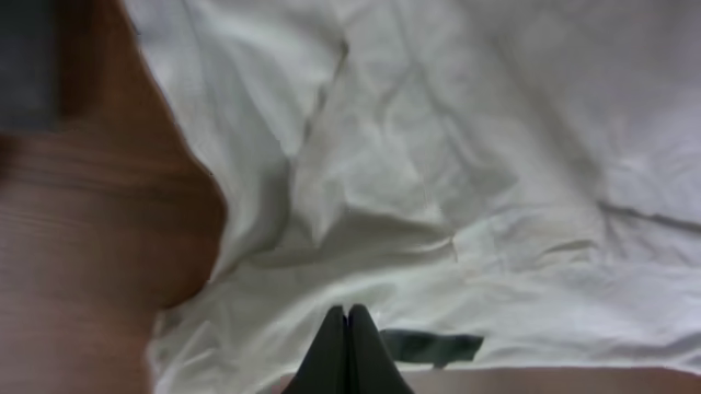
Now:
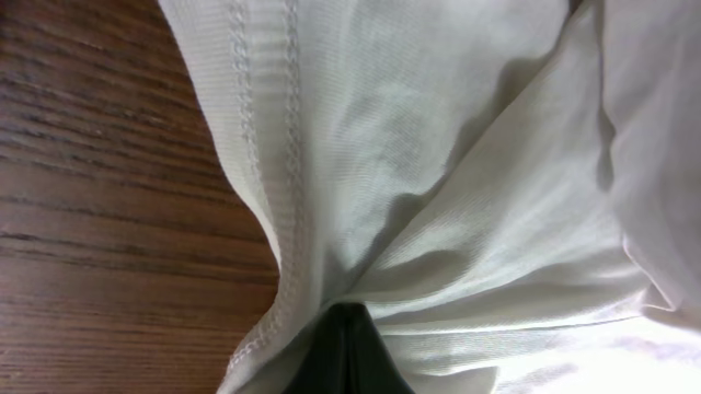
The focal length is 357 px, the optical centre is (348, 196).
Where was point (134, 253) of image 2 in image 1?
[142, 192]
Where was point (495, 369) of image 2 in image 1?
[391, 281]
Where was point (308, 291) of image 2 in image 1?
[237, 214]
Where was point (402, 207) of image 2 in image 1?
[285, 162]
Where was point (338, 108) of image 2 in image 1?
[235, 111]
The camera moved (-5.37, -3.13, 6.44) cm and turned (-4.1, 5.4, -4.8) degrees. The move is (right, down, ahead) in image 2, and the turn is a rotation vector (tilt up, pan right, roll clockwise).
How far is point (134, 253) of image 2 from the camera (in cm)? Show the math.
Match in image 1: (142, 192)
Lens distortion: small
Without the rotation = (142, 192) rotated by (4.1, -5.4, 4.8) degrees = (95, 145)
Disparity in y = 145 - 253 = -108 px
Pixels from centre = 145 - 196 = -51 px
Depth = (focal length * move down - pixels from centre * move ahead) / disparity = (357 * (-3.13) - (-51) * 6.44) / (-108) = (-1117.41 - (-328.44)) / (-108) = -788.97 / (-108) = 7.3 cm
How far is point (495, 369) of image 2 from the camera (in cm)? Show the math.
Match in image 1: (391, 281)
Lens distortion: small
Without the rotation = (391, 281) rotated by (4.1, -5.4, 4.8) degrees = (351, 256)
Disparity in x = 351 - 495 = -144 px
Pixels from centre = 351 - 348 = 3 px
Depth = (focal length * move right - pixels from centre * move ahead) / disparity = (357 * (-5.37) - 3 * 6.44) / (-144) = (-1917.09 - 19.32) / (-144) = -1936.41 / (-144) = 13.4 cm
